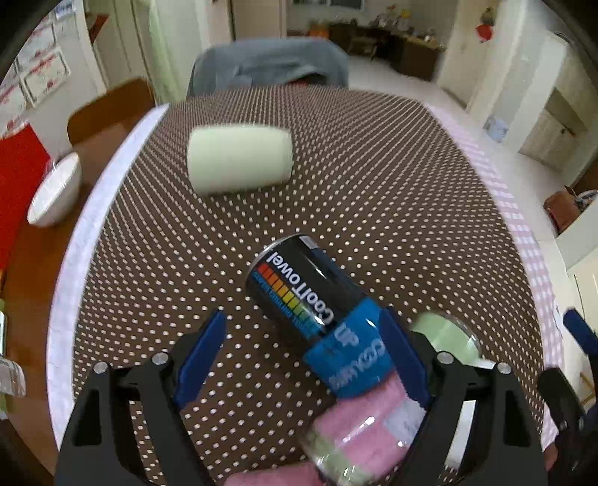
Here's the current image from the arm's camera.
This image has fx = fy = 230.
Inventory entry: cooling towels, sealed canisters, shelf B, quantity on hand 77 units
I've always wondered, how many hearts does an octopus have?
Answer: Three hearts
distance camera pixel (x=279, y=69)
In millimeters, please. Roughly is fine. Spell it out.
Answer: five hundred thirty-nine millimetres
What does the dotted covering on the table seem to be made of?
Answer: It seems to be made of fabric.
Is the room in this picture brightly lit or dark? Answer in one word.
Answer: Bright
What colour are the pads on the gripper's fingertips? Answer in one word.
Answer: Blue
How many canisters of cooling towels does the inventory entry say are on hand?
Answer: 77 units
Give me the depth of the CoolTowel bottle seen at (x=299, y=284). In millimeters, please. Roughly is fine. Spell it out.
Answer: one hundred forty-three millimetres
